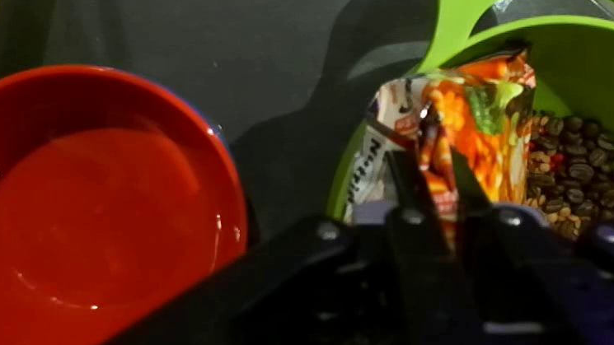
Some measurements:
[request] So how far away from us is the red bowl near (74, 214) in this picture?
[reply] The camera is 30.1 cm from the red bowl near (74, 214).
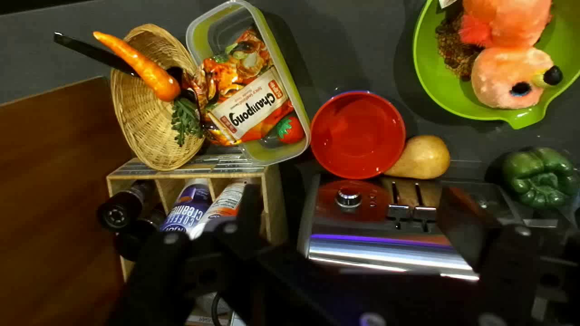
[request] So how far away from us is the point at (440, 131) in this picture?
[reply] The camera is 52.2 cm from the point at (440, 131).
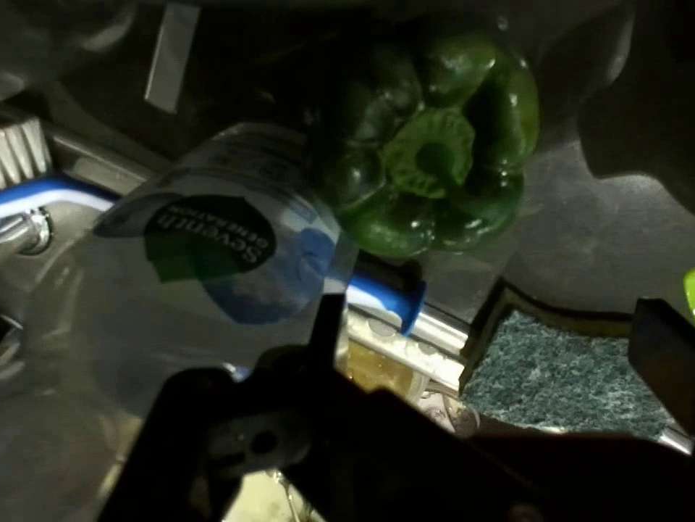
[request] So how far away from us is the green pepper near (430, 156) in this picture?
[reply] The camera is 16.8 cm from the green pepper near (430, 156).
